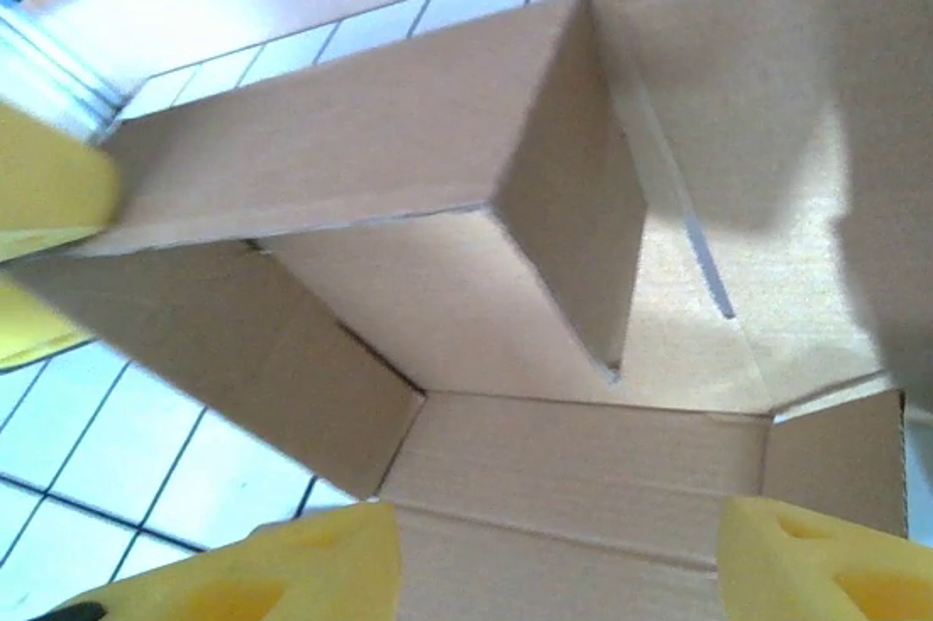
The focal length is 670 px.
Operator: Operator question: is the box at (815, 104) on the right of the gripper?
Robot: yes
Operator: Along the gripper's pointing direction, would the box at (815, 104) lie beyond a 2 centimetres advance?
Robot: yes
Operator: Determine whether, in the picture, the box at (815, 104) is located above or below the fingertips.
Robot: above
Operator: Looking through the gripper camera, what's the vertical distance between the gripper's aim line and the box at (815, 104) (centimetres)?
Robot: 4.9 up
